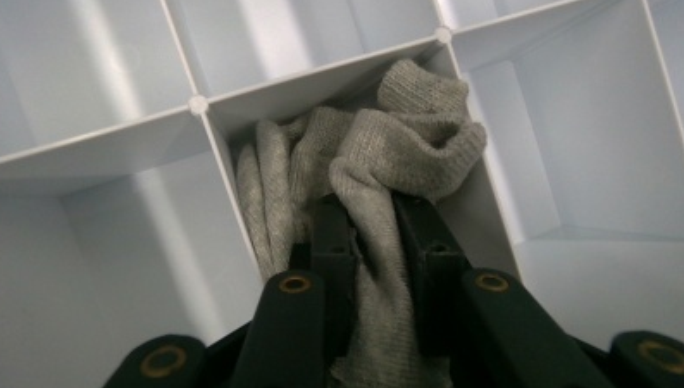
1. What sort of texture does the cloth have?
A ribbed, knitted texture
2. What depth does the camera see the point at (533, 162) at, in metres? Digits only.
0.154
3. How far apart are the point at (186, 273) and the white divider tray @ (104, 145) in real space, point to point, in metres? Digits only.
0.060
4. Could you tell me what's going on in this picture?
A black gripper is holding a piece of grey knitted fabric in one compartment of a white divided tray.
